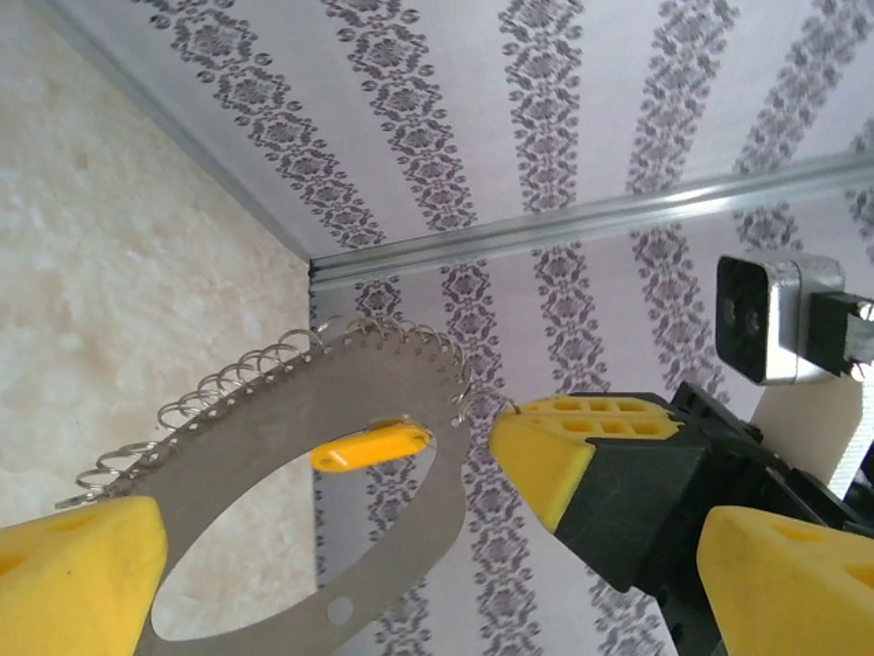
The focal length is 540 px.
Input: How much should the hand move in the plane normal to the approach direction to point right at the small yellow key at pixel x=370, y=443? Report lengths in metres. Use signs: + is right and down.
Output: [-0.023, 0.055]
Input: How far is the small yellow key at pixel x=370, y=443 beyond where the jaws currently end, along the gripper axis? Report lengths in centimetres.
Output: 9.5
